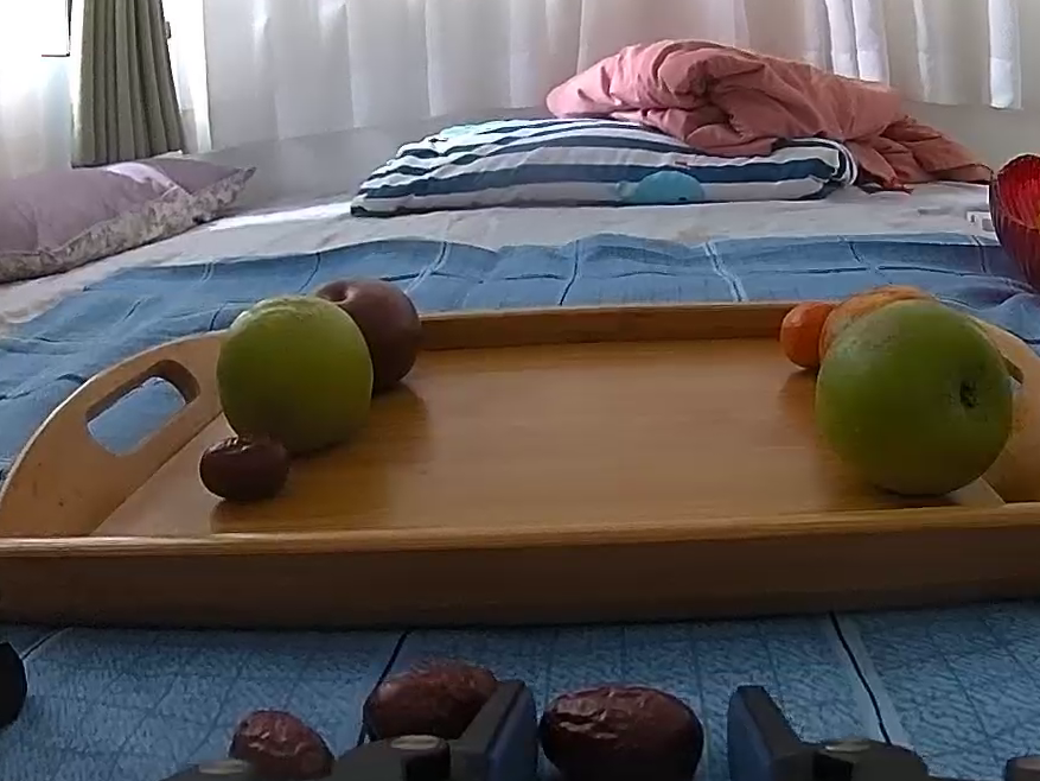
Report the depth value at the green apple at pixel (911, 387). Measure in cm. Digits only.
24.4

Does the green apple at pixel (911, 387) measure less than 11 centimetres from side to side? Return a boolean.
True

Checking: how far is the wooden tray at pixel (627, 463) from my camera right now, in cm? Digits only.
30.1

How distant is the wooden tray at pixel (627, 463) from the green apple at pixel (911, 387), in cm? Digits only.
10.1

